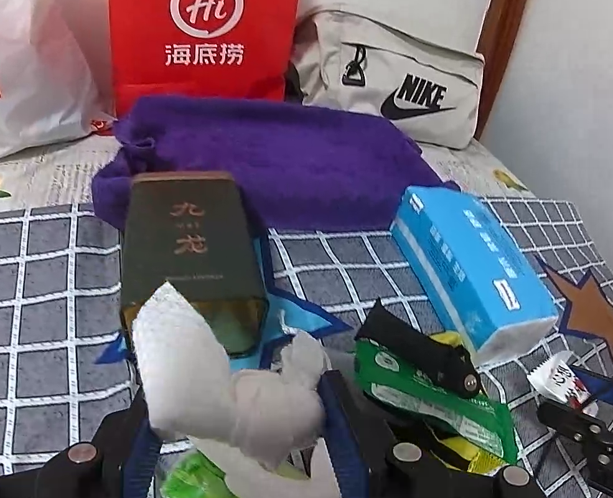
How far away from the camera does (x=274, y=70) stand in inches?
18.16

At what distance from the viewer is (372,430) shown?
82 millimetres

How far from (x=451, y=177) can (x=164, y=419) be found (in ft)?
1.696

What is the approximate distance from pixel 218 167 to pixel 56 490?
1.150 feet

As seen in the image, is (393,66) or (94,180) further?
(393,66)

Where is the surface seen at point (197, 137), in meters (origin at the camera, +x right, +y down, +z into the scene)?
(-0.122, -0.130, 0.417)

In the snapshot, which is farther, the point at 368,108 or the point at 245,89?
the point at 368,108

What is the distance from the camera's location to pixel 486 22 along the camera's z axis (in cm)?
66.0

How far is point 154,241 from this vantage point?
0.674 feet

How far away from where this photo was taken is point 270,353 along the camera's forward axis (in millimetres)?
239

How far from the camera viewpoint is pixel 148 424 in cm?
8.3

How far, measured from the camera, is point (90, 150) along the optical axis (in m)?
0.368

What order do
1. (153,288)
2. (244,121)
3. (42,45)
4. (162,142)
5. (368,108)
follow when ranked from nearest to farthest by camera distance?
(153,288), (42,45), (162,142), (244,121), (368,108)

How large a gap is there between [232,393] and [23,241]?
0.817 feet

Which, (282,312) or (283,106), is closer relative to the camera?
(282,312)

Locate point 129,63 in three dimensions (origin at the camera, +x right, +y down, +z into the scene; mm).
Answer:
(-203, -230, 388)

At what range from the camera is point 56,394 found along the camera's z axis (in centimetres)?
17.9

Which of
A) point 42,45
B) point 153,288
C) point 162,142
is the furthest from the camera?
point 162,142

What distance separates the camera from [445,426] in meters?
0.185

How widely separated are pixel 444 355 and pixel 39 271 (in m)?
0.289

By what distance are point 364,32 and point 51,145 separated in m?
0.437

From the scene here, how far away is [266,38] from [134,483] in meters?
0.481

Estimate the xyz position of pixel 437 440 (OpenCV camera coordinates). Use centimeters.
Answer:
(7.7, 10.3, 18.5)
